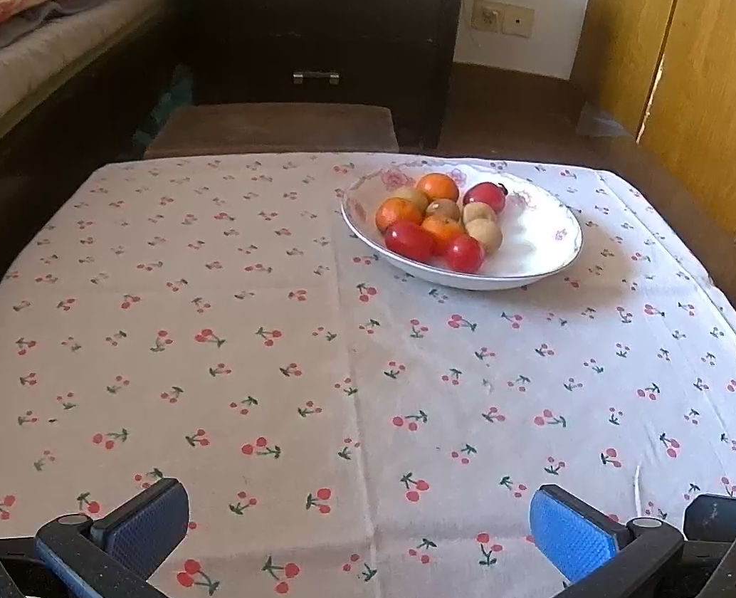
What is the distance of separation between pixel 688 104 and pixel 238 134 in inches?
35.07

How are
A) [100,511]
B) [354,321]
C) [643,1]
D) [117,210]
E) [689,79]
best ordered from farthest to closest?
[643,1] → [689,79] → [117,210] → [354,321] → [100,511]

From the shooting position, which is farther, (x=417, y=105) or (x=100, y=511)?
(x=417, y=105)

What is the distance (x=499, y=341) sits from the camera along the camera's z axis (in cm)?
33.5

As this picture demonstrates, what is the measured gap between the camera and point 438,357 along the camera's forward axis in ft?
1.052

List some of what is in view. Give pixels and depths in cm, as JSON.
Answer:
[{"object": "plate", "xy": [536, 255], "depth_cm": 40.3}]

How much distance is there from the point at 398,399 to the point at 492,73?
1369 mm

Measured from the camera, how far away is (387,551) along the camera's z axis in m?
0.217

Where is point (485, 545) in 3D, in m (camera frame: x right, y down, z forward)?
(0.055, 0.112, 0.222)

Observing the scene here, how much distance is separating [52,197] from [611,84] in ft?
4.188

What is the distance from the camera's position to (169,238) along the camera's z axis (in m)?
0.403

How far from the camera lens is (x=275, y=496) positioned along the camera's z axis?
0.774ft

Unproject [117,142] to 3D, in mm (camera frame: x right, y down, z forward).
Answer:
(-360, -238, 693)

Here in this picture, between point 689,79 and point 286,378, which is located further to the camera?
point 689,79

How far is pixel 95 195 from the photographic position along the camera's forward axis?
0.460m

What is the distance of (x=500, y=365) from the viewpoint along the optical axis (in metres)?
0.318

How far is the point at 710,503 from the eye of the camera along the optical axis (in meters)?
0.138

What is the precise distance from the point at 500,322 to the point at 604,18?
1.272 meters
